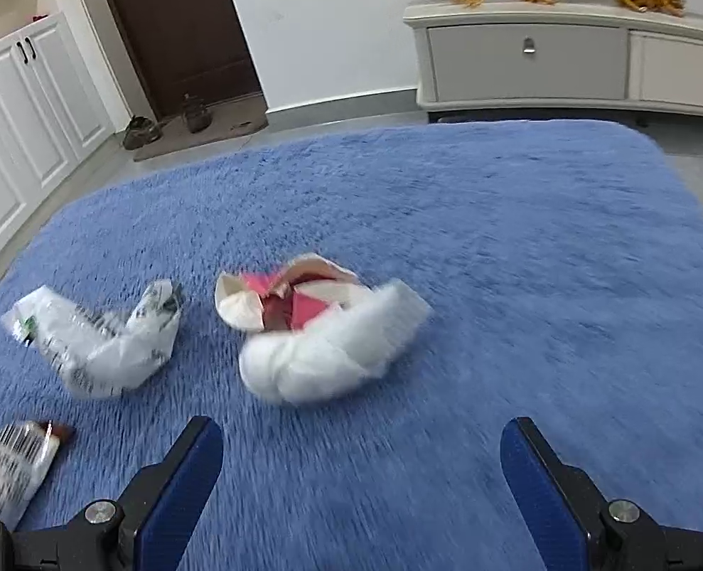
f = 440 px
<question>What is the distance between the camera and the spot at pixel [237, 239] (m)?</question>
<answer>0.264</answer>
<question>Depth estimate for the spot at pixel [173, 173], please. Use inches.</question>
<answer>14.7</answer>
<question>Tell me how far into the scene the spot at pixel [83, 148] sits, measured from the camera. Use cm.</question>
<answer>196.0</answer>
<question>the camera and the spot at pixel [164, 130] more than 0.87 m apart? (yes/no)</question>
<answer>yes</answer>
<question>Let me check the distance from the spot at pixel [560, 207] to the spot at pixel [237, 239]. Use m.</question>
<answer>0.190</answer>
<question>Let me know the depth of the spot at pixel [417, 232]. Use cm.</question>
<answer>22.8</answer>
